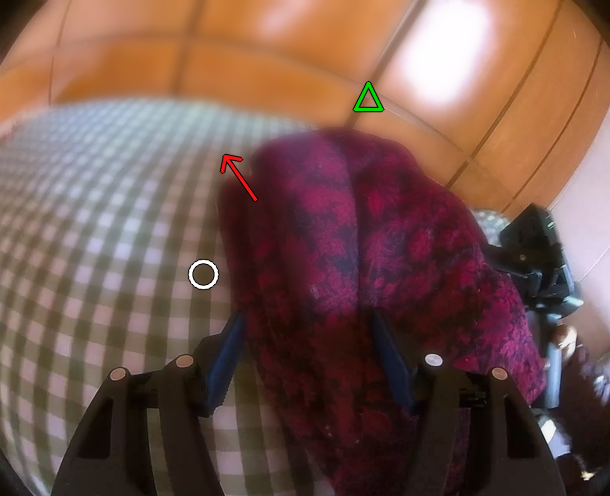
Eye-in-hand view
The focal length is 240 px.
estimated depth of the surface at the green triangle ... 44.4 cm.
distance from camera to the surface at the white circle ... 17.4 cm.
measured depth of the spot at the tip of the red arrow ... 29.5 cm.
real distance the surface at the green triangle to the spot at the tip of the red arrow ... 35.4 cm.
